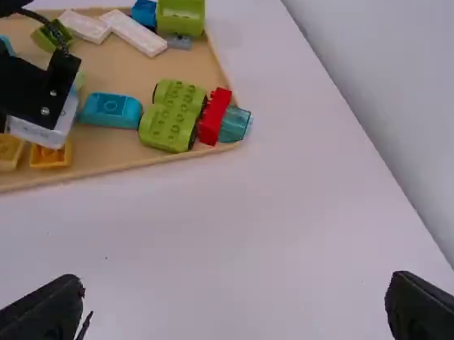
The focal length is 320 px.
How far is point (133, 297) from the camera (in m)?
0.282
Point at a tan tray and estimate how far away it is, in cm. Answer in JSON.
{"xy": [120, 71], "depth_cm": 41.0}
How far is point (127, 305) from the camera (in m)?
0.278
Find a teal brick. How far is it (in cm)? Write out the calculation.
Location: (235, 124)
Endpoints: (229, 142), (241, 109)
Size in pixels = √((241 - 229)² + (142 - 109)²) = 35 px
Actual size ≈ 4.2 cm
Distance = focal length · actual size / size in pixels = 320 · 4.2 / 35 = 38.4 cm
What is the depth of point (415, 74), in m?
0.382
